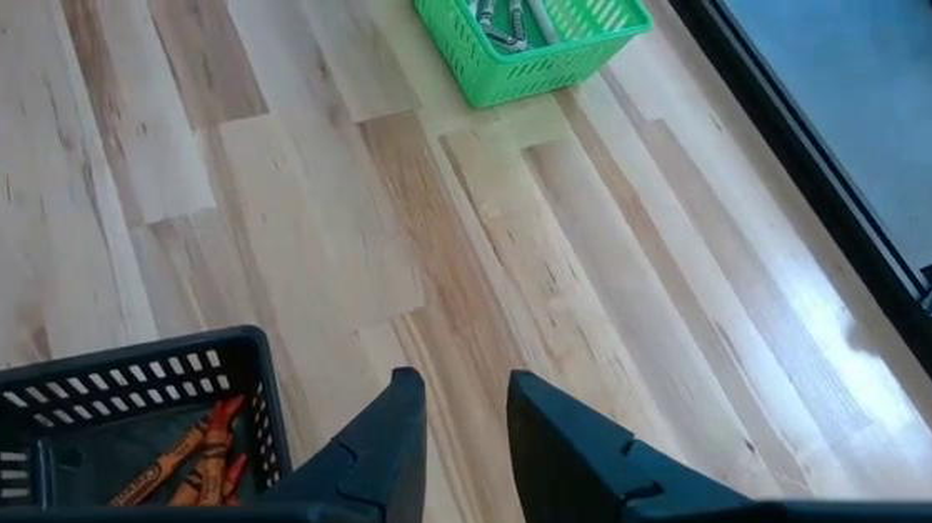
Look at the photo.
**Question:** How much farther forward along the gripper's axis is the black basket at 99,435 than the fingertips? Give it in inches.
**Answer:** roughly 3.8 inches

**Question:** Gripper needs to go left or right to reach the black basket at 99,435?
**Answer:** left

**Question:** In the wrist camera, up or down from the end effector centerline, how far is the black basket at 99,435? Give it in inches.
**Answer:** 3.1 inches down

